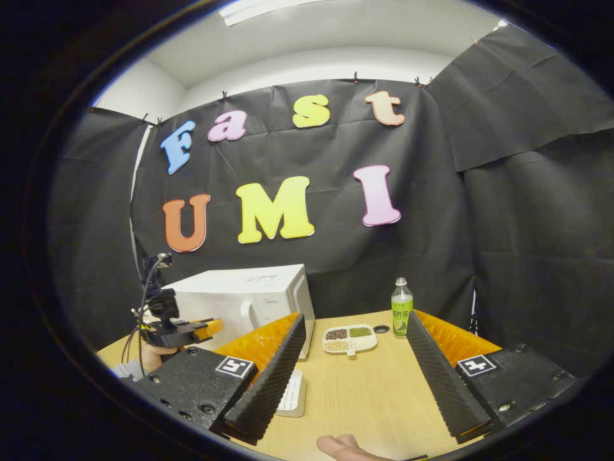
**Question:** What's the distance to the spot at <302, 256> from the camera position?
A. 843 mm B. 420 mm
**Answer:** A.

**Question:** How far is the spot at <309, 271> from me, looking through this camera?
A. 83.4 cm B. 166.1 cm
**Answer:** A.

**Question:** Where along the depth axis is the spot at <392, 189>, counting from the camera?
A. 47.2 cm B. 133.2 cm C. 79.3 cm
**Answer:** C.

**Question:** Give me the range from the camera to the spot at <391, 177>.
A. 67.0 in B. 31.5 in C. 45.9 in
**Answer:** B.

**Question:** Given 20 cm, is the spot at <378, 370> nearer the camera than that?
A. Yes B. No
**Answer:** B.

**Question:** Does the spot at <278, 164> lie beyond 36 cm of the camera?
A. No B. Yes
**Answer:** B.

